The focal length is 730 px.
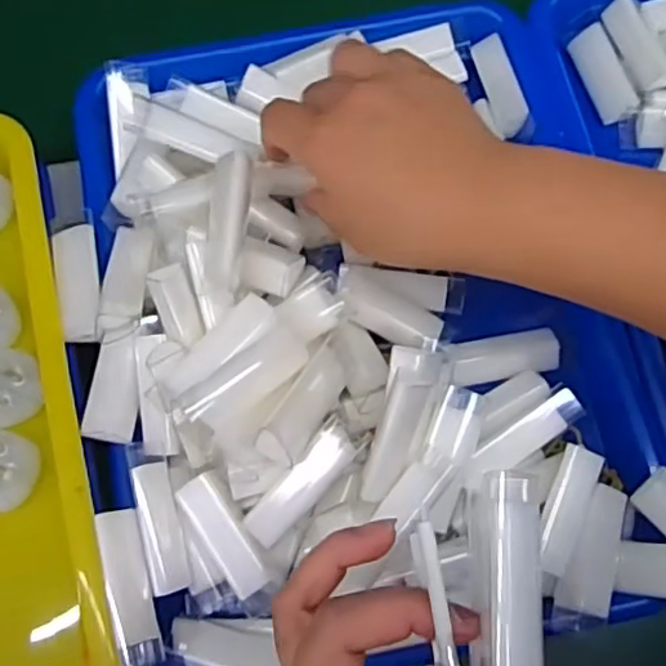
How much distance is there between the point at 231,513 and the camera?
12.29 inches

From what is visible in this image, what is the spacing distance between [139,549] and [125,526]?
0.038ft

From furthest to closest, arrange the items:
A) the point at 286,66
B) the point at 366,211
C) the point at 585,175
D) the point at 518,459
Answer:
the point at 286,66
the point at 518,459
the point at 366,211
the point at 585,175

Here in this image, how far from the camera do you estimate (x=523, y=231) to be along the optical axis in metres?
0.271

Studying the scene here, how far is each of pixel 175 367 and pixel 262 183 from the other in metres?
0.102

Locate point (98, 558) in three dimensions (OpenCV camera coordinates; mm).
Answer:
(-95, 92, 298)

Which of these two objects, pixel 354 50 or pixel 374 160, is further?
pixel 354 50

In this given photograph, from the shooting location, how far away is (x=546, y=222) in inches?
10.56

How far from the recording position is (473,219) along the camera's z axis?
276mm

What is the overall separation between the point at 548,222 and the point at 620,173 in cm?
3.0

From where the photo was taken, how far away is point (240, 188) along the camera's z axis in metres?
0.324

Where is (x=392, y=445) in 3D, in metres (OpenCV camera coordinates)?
(0.025, 0.047, 0.299)

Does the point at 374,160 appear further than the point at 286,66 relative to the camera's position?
No

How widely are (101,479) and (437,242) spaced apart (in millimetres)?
187

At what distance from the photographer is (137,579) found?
0.990ft

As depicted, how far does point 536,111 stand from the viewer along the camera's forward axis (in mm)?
384

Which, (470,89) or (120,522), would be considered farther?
(470,89)

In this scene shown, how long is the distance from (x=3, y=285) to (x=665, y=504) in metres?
0.333

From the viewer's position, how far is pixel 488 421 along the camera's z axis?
1.093 ft

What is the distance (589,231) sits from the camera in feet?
0.862

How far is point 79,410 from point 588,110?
313mm

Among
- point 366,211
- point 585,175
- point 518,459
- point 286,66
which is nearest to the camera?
point 585,175

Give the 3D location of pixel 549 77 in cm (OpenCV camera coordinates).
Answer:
(11.6, -13.6, 38.9)
